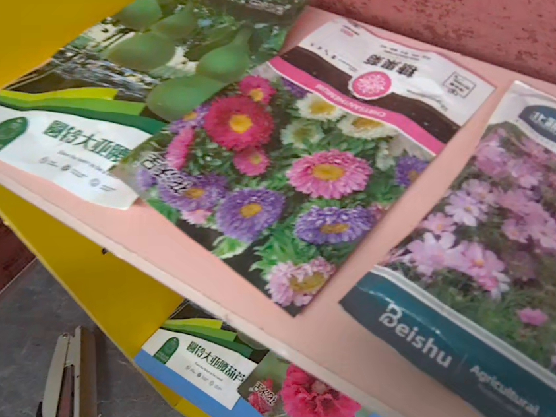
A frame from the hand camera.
How far is point 12,326 to point 555,271 in cm?
70.9
How far is point 76,293 to point 531,135 in cm?
34.2
How far is point 88,337 to point 374,405 in cm?
56.6
Estimate how far from the lens point 12,326 is. I need it in cm.
67.3
Give me the range from the camera to point 374,405. I need it in cm.
14.6
I'd like the distance from the camera to point 256,287. I need it in cm.
17.3
